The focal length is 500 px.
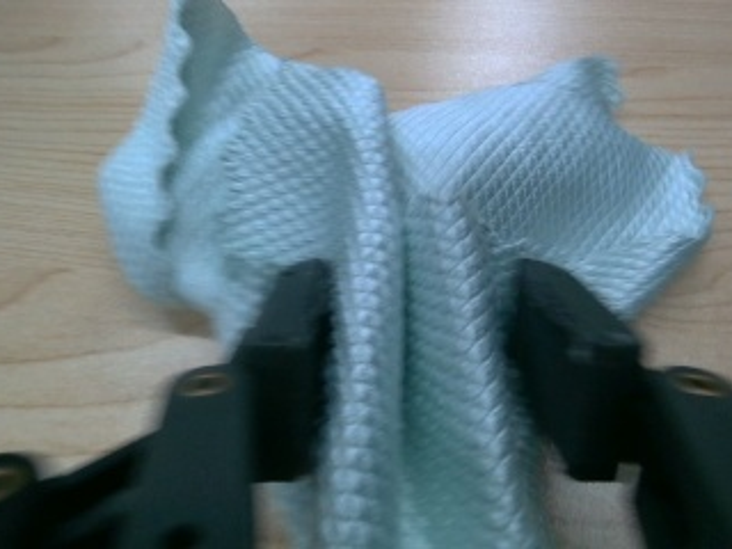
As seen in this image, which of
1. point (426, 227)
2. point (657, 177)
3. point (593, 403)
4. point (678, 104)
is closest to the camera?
point (593, 403)

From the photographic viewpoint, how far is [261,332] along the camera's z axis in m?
0.071

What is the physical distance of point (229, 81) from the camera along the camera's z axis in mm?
113

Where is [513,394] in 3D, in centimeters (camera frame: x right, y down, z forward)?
(2.5, 2.0, 8.2)

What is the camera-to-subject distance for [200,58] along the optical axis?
109mm

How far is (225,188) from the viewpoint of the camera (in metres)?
0.098

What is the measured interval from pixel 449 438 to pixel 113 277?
0.313 ft

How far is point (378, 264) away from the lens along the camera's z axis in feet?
0.272

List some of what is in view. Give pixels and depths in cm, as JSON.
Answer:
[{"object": "pale green cloth", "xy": [412, 229], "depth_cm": 8.9}]

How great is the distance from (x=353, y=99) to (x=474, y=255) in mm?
40

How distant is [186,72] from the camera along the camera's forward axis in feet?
0.350

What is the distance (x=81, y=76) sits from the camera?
0.174 meters

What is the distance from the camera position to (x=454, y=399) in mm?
78

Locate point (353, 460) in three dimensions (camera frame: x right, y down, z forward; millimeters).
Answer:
(-2, 26, 69)

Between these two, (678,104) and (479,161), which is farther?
(678,104)

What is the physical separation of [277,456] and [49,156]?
13.2cm

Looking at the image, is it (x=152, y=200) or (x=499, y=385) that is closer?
(x=499, y=385)

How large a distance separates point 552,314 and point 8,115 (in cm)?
18.0
